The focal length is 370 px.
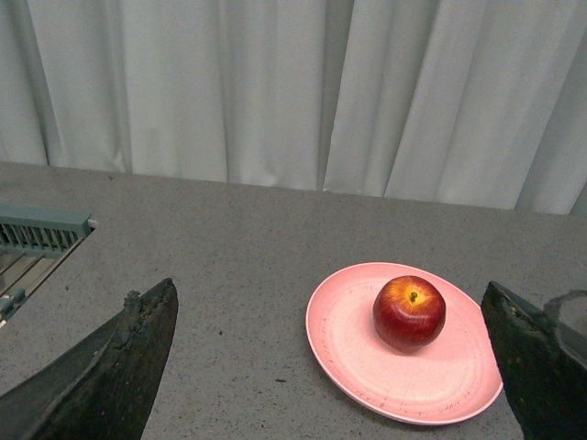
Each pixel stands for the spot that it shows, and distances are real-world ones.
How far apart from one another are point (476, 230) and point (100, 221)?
2.189 ft

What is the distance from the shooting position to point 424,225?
667 millimetres

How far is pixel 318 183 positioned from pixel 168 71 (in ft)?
1.150

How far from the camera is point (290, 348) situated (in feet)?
1.391

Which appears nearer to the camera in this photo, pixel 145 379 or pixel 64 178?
pixel 145 379

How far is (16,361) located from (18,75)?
1.874 feet

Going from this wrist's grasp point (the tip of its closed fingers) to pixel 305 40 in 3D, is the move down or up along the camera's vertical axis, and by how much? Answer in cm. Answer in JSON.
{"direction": "up", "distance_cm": 32.3}

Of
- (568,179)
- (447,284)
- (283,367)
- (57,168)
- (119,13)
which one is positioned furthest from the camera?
(57,168)

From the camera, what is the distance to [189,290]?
49.6 cm

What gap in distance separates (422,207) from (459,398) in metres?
0.413

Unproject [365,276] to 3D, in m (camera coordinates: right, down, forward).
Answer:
(0.100, 0.070, 0.507)

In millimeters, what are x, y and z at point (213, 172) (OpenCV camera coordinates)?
(-165, -110, 759)

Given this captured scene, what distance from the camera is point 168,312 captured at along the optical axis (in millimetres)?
91

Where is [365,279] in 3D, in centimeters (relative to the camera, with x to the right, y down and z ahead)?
(10.0, 7.4, 50.5)

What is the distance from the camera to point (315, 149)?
27.78 inches

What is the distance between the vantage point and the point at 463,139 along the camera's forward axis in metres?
0.671

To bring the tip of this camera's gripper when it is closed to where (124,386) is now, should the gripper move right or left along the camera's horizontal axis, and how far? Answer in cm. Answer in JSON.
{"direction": "left", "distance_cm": 4.5}

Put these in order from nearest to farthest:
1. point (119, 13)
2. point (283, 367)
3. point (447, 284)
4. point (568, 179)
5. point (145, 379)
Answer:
point (145, 379) < point (283, 367) < point (447, 284) < point (119, 13) < point (568, 179)

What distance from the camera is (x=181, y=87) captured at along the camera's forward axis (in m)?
0.668

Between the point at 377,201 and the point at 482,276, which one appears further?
the point at 377,201

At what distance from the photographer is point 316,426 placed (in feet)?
1.149

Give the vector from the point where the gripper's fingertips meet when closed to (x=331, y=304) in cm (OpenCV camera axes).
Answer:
(3.9, 8.3, 36.7)

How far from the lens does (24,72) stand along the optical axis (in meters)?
0.695

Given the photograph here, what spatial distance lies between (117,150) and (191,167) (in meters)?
0.166

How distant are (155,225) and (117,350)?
0.583 m

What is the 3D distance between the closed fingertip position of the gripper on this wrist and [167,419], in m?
0.326

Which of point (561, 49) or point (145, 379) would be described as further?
point (561, 49)
